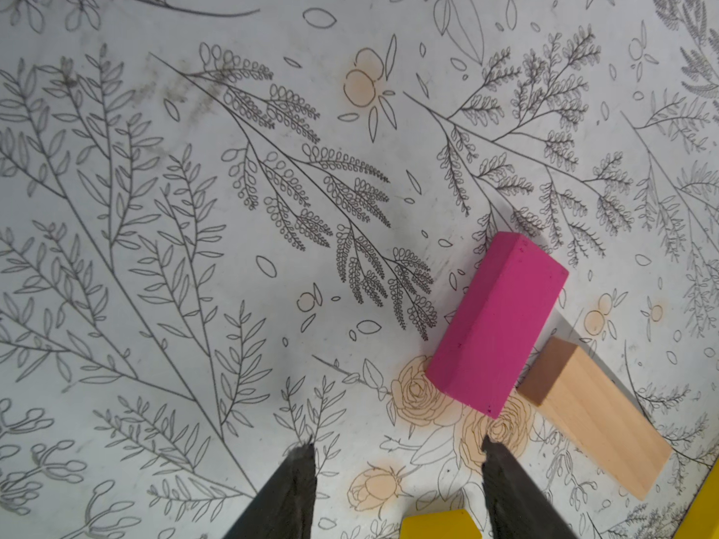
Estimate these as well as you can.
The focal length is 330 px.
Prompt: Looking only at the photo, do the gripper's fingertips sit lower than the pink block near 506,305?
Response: Yes

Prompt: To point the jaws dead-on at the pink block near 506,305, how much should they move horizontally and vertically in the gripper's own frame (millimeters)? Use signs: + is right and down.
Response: [42, -24]

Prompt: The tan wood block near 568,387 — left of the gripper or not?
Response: No

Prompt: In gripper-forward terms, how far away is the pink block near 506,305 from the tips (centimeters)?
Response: 4

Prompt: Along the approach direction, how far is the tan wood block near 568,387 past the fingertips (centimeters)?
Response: 4

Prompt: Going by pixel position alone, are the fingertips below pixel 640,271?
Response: Yes

